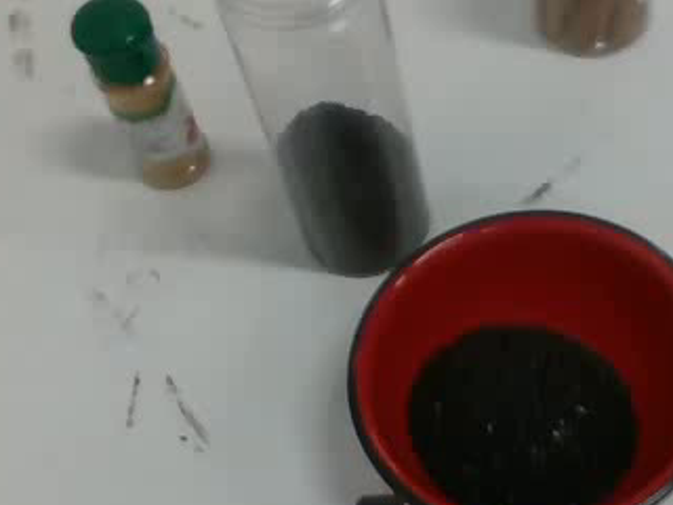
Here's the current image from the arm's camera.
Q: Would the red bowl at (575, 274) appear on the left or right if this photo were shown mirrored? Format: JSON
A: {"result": "left"}
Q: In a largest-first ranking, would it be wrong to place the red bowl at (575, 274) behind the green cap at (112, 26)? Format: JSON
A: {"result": "yes"}
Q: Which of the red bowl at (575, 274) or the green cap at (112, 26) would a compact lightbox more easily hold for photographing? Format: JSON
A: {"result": "the green cap"}
